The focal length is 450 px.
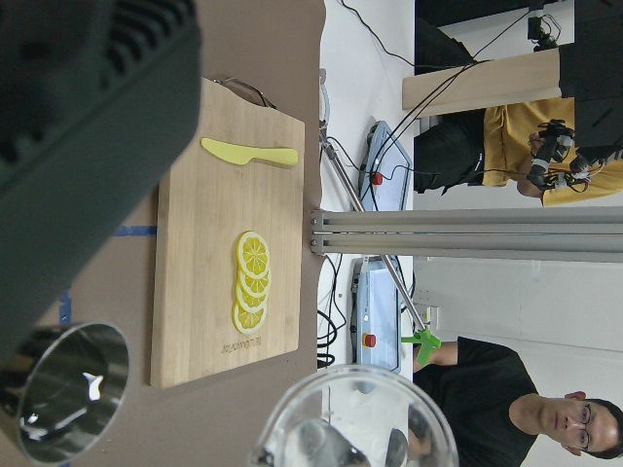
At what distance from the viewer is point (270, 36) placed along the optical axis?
61.4cm

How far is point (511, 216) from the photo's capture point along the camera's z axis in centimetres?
53.6

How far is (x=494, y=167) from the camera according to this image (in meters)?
1.580

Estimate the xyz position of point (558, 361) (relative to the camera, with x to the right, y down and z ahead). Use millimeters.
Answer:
(1208, 637, 2210)

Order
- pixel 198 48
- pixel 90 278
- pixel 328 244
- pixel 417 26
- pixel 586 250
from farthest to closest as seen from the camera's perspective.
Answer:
pixel 417 26 > pixel 328 244 > pixel 586 250 > pixel 90 278 > pixel 198 48

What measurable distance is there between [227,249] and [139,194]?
44.8 cm

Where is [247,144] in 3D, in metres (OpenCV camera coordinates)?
(-0.079, -0.107, 0.549)

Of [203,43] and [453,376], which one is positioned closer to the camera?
[203,43]

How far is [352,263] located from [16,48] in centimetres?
97.8

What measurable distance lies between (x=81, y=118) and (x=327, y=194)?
2.879 feet

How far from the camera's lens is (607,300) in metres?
2.094

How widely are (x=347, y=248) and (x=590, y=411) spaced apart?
1181mm

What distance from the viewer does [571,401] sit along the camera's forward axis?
141.2 cm

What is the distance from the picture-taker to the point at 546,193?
4.902 ft

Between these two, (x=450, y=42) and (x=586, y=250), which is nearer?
(x=586, y=250)

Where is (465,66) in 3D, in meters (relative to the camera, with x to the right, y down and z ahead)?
(0.400, -0.432, 1.175)

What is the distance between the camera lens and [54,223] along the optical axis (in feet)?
0.209

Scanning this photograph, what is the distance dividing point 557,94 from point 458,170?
42.9cm

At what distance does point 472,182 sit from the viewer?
164.3cm

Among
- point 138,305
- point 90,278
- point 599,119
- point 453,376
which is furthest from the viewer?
point 453,376

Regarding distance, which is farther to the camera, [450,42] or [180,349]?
[450,42]

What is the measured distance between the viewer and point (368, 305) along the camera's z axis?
1029 mm

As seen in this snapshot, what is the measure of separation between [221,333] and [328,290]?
44.4 centimetres
